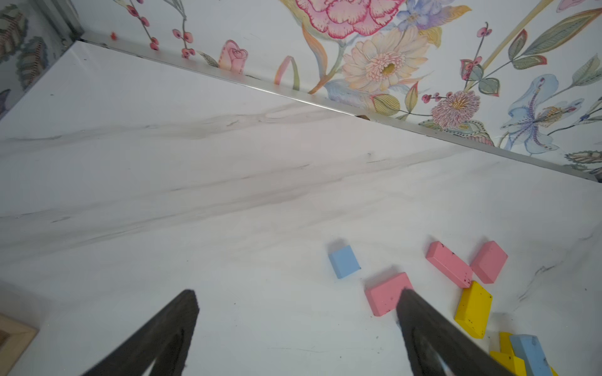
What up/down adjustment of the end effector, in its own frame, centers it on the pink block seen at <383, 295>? Move the gripper 14.6 centimetres down.
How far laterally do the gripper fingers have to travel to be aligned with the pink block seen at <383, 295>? Roughly 10.5 centimetres right.
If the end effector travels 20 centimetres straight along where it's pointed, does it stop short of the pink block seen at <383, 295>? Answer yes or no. No.
